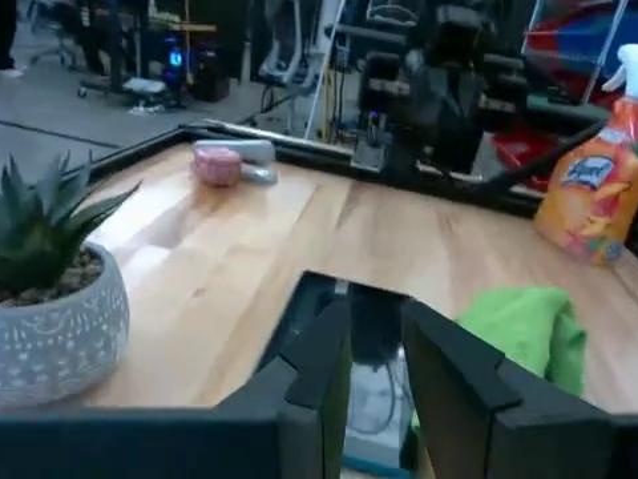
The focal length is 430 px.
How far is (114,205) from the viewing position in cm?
26.8

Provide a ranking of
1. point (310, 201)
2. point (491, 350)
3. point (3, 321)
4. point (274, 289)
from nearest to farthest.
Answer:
point (491, 350)
point (3, 321)
point (274, 289)
point (310, 201)

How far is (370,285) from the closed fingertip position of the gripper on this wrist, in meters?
0.342

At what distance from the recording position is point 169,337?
33.2 cm

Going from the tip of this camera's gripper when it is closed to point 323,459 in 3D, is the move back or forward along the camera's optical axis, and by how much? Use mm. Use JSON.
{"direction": "back", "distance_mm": 55}

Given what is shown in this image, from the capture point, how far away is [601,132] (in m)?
0.563

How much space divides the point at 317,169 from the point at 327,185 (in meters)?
0.075

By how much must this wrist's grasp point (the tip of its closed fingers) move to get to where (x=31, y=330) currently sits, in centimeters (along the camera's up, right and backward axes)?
(-2.7, -16.4, -11.8)

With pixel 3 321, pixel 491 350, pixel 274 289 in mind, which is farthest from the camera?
pixel 274 289

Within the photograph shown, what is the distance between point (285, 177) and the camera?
2.344 feet

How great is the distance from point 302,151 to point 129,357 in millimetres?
568

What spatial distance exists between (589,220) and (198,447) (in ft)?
2.167

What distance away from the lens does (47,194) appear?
0.829 ft

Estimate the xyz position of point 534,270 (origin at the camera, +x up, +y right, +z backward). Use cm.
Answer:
(-4.1, 28.0, -54.3)

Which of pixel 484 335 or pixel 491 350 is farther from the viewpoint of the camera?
pixel 484 335

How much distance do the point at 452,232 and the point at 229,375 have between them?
16.46 inches

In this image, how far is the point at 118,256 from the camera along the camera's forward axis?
427 mm

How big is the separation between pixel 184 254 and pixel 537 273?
428 mm

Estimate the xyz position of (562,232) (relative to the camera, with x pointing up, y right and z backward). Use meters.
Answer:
(0.011, 0.355, -0.608)

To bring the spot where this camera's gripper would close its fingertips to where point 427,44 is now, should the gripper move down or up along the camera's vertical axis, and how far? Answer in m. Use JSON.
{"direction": "up", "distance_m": 0.252}

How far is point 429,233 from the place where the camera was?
1.964ft

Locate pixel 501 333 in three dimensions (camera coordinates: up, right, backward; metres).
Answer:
(-0.061, 0.120, -0.275)

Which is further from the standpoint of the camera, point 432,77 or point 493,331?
point 432,77

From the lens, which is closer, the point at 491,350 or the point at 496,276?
the point at 491,350

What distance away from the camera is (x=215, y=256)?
45.7 centimetres

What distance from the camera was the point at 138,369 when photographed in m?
0.298

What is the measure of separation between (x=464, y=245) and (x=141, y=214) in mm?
416
